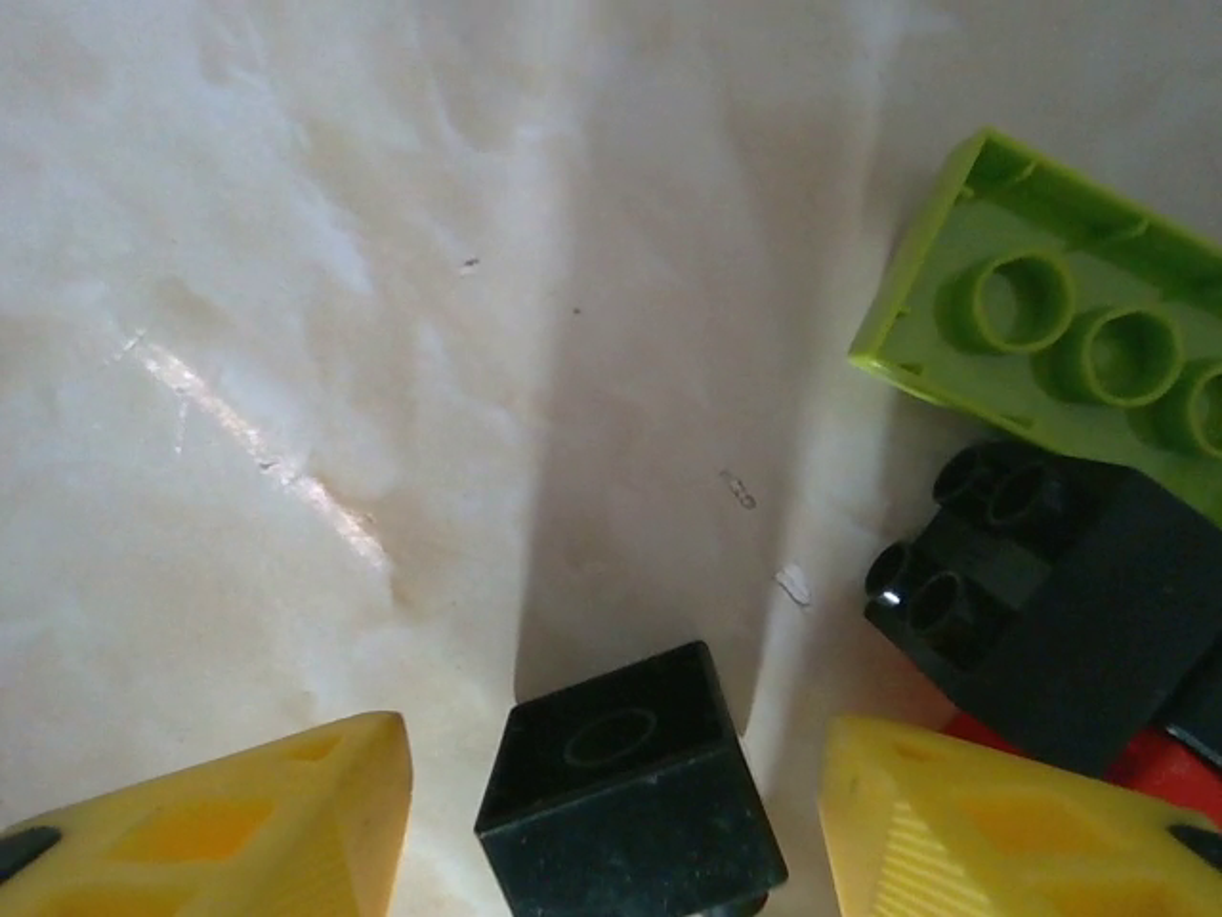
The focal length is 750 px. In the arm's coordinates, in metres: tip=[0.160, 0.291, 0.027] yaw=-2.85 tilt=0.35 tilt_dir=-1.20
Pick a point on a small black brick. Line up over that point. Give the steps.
Small black brick: at (629, 810)
Where the gripper would land: (616, 750)
Gap right in the image ≈ 0.002 m
Gap up in the image ≈ 0.000 m
Image right, in the arm's axes = (cos(yaw), sin(yaw)) = (cos(-2.85), sin(-2.85)) = (-0.958, -0.287)
Image up, in the arm's axes = (-sin(yaw), cos(yaw)) = (0.287, -0.958)
Move = gap right · image right + gap up · image up = 0.002 · (-0.958, -0.287) + 0.000 · (0.287, -0.958) = (-0.002, -0.001) m
New position = tip + move = (0.160, 0.291) + (-0.002, -0.001) = (0.158, 0.290) m
Distance to move = √((-0.002)² + (-0.001)²) = 0.002 m
Lined up before moving (within 0.02 m)? 0.002 < 0.02, so yes
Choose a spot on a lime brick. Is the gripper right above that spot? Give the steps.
Lime brick: at (1070, 325)
Where the gripper would land: (616, 750)
Gap right in the image ≈ 0.060 m
Gap up in the image ≈ 0.053 m
Image right, in the arm's axes = (cos(yaw), sin(yaw)) = (cos(-2.85), sin(-2.85)) = (-0.958, -0.287)
Image up, in the arm's axes = (-sin(yaw), cos(yaw)) = (0.287, -0.958)
Move = gap right · image right + gap up · image up = 0.060 · (-0.958, -0.287) + 0.053 · (0.287, -0.958) = (-0.042, -0.068) m
New position = tip + move = (0.160, 0.291) + (-0.042, -0.068) = (0.118, 0.223) m
Distance to move = √((-0.042)² + (-0.068)²) = 0.080 m
Lined up (within 0.02 m)? 0.080 ≥ 0.02, so no
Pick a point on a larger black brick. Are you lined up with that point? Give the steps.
Larger black brick: at (1077, 593)
Where the gripper would land: (616, 750)
Gap right in the image ≈ 0.050 m
Gap up in the image ≈ 0.024 m
Image right, in the arm's axes = (cos(yaw), sin(yaw)) = (cos(-2.85), sin(-2.85)) = (-0.958, -0.287)
Image up, in the arm's axes = (-sin(yaw), cos(yaw)) = (0.287, -0.958)
Move = gap right · image right + gap up · image up = 0.050 · (-0.958, -0.287) + 0.024 · (0.287, -0.958) = (-0.041, -0.037) m
New position = tip + move = (0.160, 0.291) + (-0.041, -0.037) = (0.119, 0.254) m
Distance to move = √((-0.041)² + (-0.037)²) = 0.055 m
Lined up (within 0.02 m)? 0.055 ≥ 0.02, so no
